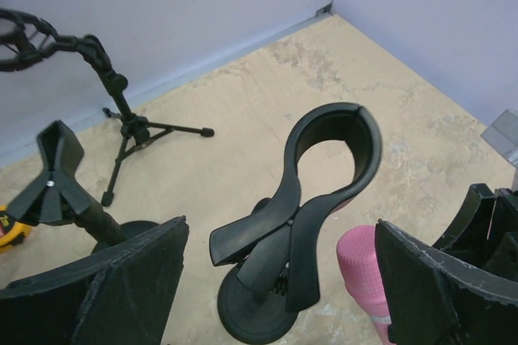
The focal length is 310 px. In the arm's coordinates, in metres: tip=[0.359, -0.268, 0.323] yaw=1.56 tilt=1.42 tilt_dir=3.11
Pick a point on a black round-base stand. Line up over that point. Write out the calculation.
Black round-base stand: at (256, 319)
Going straight down, the gripper lands at: (281, 225)
Error right in the image ≈ -0.005 m
Error up in the image ≈ 0.000 m
Image right, in the arm's axes = (cos(yaw), sin(yaw)) = (cos(1.56), sin(1.56)) = (0.011, 1.000)
Image up, in the arm's axes = (-sin(yaw), cos(yaw)) = (-1.000, 0.011)
Move = error right * image right + error up * image up = -0.005 * (0.011, 1.000) + 0.000 * (-1.000, 0.011) = (0.000, -0.005) m
Target = tip + move = (0.359, -0.268) + (0.000, -0.005) = (0.359, -0.273) m
Length of the move = sqrt(0.000^2 + (-0.005)^2) = 0.005 m
Lined up to begin with (within 0.02 m)? 0.005 < 0.02, so yes
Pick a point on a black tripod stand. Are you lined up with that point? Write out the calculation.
Black tripod stand: at (32, 53)
Going straight down, the gripper lands at: (281, 225)
Error right in the image ≈ -0.262 m
Error up in the image ≈ 0.224 m
Image right, in the arm's axes = (cos(yaw), sin(yaw)) = (cos(1.56), sin(1.56)) = (0.011, 1.000)
Image up, in the arm's axes = (-sin(yaw), cos(yaw)) = (-1.000, 0.011)
Move = error right * image right + error up * image up = -0.262 * (0.011, 1.000) + 0.224 * (-1.000, 0.011) = (-0.227, -0.260) m
Target = tip + move = (0.359, -0.268) + (-0.227, -0.260) = (0.132, -0.528) m
Length of the move = sqrt((-0.227)^2 + (-0.260)^2) = 0.345 m
Lined up (within 0.02 m)? 0.345 >= 0.02, so no
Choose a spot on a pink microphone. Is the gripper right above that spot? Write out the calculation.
Pink microphone: at (355, 251)
Going straight down, the gripper lands at: (281, 225)
Error right in the image ≈ 0.054 m
Error up in the image ≈ 0.009 m, after correcting for the viewing angle (in raw pixels, the point is below the landing spot)
Image right, in the arm's axes = (cos(yaw), sin(yaw)) = (cos(1.56), sin(1.56)) = (0.011, 1.000)
Image up, in the arm's axes = (-sin(yaw), cos(yaw)) = (-1.000, 0.011)
Move = error right * image right + error up * image up = 0.054 * (0.011, 1.000) + 0.009 * (-1.000, 0.011) = (-0.008, 0.054) m
Target = tip + move = (0.359, -0.268) + (-0.008, 0.054) = (0.351, -0.214) m
Length of the move = sqrt((-0.008)^2 + 0.054^2) = 0.055 m
Lined up (within 0.02 m)? 0.055 >= 0.02, so no
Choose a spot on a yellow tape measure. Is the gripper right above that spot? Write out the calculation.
Yellow tape measure: at (8, 233)
Going straight down, the gripper lands at: (281, 225)
Error right in the image ≈ -0.323 m
Error up in the image ≈ 0.090 m, after correcting for the viewing angle (in raw pixels, the point is below the landing spot)
Image right, in the arm's axes = (cos(yaw), sin(yaw)) = (cos(1.56), sin(1.56)) = (0.011, 1.000)
Image up, in the arm's axes = (-sin(yaw), cos(yaw)) = (-1.000, 0.011)
Move = error right * image right + error up * image up = -0.323 * (0.011, 1.000) + 0.090 * (-1.000, 0.011) = (-0.094, -0.322) m
Target = tip + move = (0.359, -0.268) + (-0.094, -0.322) = (0.265, -0.590) m
Length of the move = sqrt((-0.094)^2 + (-0.322)^2) = 0.335 m
Lined up (within 0.02 m)? 0.335 >= 0.02, so no
